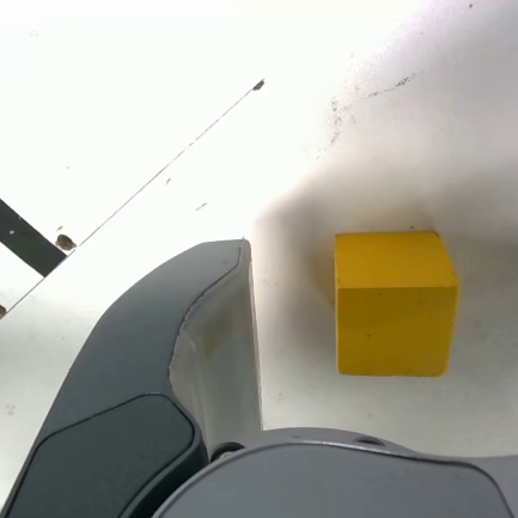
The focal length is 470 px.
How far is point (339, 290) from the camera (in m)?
0.16
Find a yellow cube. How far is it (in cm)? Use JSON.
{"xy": [395, 303], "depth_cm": 15.7}
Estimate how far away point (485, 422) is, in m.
0.23
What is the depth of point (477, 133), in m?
0.16
